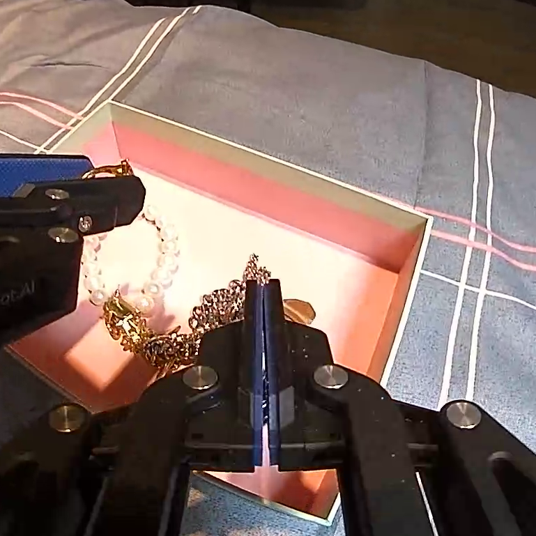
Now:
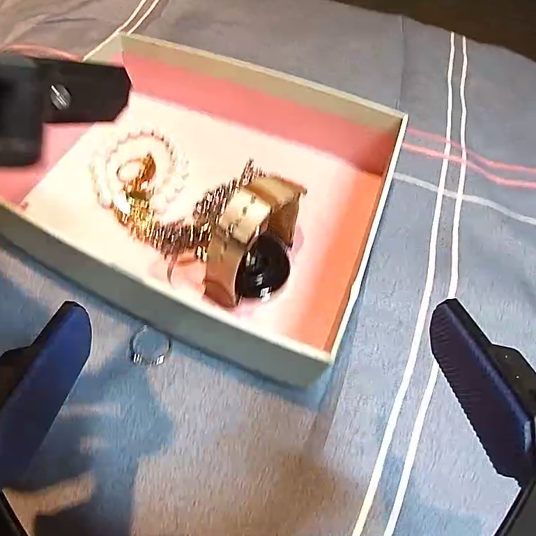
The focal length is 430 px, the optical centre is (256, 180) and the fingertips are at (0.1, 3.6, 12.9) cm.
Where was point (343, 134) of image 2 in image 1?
[362, 230]
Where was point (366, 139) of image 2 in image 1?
[387, 237]
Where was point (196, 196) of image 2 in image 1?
[191, 300]
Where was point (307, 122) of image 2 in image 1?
[321, 214]
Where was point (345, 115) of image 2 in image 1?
[365, 211]
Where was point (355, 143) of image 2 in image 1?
[374, 240]
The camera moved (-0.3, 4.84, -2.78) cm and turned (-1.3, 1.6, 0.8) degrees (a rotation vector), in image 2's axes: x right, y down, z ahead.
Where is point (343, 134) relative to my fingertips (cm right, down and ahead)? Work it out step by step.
Match in image 1: (362, 230)
Lens distortion: small
Corrected for the turn = (362, 230) rotated by (1.3, -1.6, -0.8) degrees = (350, 218)
Disparity in y = 218 - 134 = 84 px
Pixels from centre = 218 - 180 = 38 px
Depth = (focal length · move down - pixels from centre · move ahead) / disparity = (430 · 4.84 - 38 · (-2.78)) / 84 = (2081.2 - (-105.64)) / 84 = 2186.84 / 84 = 26.0 cm
Right of the camera ≈ 5.4 cm
Down from the camera ≈ -2.9 cm
Offset = (right, down, depth) - fingertips = (5.4, -2.9, 26.0) - (0.1, 3.6, 12.9) = (5.3, -6.5, 13.1) cm
Would the fingertips close on that exact spot? no
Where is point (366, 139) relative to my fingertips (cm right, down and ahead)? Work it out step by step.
Match in image 1: (387, 237)
Lens distortion: small
Corrected for the turn = (387, 237) rotated by (1.3, -1.6, -0.8) degrees = (374, 225)
Disparity in y = 225 - 139 = 86 px
Pixels from centre = 225 - 180 = 45 px
Depth = (focal length · move down - pixels from centre · move ahead) / disparity = (430 · 4.84 - 45 · (-2.78)) / 86 = (2081.2 - (-125.1)) / 86 = 2206.3 / 86 = 25.7 cm
Right of the camera ≈ 6.7 cm
Down from the camera ≈ -2.5 cm
Offset = (right, down, depth) - fingertips = (6.7, -2.5, 25.7) - (0.1, 3.6, 12.9) = (6.6, -6.1, 12.8) cm
Would the fingertips close on that exact spot? no
